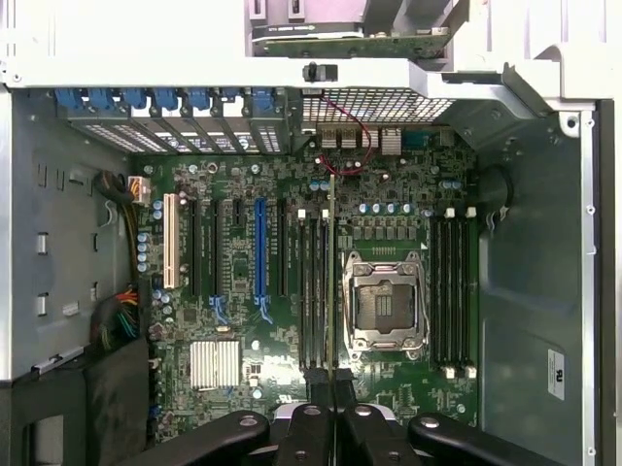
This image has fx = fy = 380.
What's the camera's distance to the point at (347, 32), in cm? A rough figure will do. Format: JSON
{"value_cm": 30}
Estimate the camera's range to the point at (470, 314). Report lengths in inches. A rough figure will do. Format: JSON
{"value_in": 14}
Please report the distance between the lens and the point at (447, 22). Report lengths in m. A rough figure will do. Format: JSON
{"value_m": 0.30}
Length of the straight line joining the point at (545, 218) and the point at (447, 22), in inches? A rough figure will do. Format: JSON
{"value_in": 7}
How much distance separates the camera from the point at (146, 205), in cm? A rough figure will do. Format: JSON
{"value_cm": 35}
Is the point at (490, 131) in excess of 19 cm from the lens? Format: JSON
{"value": true}
